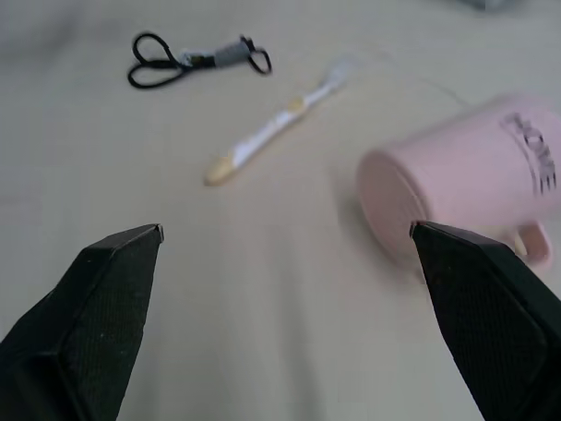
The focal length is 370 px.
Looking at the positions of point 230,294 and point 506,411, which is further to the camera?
point 230,294

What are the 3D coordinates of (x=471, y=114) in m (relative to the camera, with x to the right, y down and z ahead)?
(0.119, -0.060, 0.228)

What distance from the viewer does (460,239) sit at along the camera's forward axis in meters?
0.08

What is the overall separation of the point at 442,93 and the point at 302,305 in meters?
0.26

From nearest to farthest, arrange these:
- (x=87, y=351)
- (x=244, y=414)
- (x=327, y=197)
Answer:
1. (x=87, y=351)
2. (x=244, y=414)
3. (x=327, y=197)

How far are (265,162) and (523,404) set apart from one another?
0.860ft

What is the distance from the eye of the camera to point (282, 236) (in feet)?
0.86

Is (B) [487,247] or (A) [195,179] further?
(A) [195,179]

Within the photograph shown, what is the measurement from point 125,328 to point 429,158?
178 millimetres

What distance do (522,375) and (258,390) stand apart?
16.8cm

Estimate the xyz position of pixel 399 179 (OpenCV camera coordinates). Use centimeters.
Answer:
(6.6, -1.7, 20.1)

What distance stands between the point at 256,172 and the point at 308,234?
73 mm

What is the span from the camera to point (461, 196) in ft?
0.64

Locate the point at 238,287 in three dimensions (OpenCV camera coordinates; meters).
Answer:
(-0.028, 0.051, 0.240)

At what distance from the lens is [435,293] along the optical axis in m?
0.09

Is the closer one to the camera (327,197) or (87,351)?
(87,351)

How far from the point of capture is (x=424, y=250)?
9.7cm

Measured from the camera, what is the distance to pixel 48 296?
63mm

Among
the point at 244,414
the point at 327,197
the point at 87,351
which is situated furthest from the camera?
the point at 327,197

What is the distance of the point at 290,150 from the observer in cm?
31.4

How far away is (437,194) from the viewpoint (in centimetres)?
19.1

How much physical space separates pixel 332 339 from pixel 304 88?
9.61 inches

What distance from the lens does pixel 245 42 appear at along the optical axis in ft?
1.25
